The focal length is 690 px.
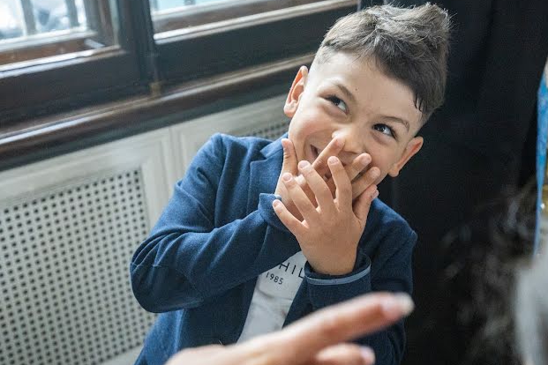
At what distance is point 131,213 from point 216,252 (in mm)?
829

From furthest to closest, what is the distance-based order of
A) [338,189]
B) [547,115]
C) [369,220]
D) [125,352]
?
[125,352] > [547,115] > [369,220] > [338,189]

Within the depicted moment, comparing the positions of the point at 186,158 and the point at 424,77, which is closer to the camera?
the point at 424,77

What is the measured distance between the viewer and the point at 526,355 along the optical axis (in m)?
0.44

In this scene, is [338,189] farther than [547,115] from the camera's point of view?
No

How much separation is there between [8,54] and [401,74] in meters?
1.01

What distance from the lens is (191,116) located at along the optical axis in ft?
5.66

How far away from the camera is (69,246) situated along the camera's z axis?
160cm

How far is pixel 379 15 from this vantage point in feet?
3.25

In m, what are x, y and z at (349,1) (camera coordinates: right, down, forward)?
(0.22, -0.54, 2.05)

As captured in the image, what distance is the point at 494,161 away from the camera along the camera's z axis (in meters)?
1.43

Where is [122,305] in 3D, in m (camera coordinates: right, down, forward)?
(-0.38, 0.31, 1.74)

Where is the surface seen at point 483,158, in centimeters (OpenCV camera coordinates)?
(45, -5, 146)

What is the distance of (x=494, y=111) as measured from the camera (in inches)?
52.8

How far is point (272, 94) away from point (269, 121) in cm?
7

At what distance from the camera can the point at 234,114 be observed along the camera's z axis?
179cm

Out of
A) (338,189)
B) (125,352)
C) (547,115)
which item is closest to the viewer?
(338,189)

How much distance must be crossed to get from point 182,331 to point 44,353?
787 millimetres

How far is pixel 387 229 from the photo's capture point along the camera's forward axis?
3.18 feet

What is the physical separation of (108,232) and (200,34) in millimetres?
544

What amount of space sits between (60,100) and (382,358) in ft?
3.28

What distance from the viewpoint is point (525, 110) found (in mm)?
1346
